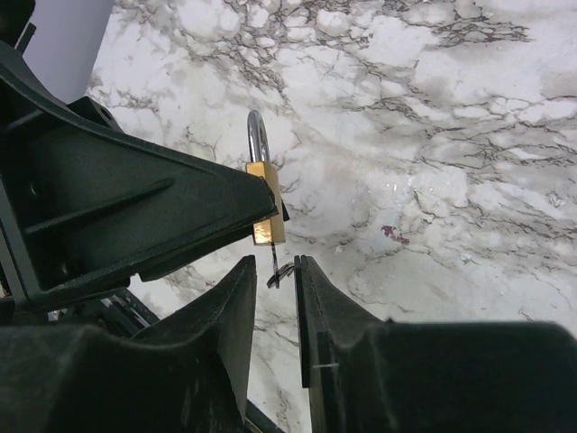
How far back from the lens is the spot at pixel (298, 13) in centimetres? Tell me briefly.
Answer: About 35.3 cm from the camera.
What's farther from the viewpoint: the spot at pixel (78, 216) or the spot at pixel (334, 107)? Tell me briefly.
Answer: That's the spot at pixel (334, 107).
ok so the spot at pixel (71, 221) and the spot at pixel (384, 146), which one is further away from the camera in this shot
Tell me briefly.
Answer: the spot at pixel (384, 146)
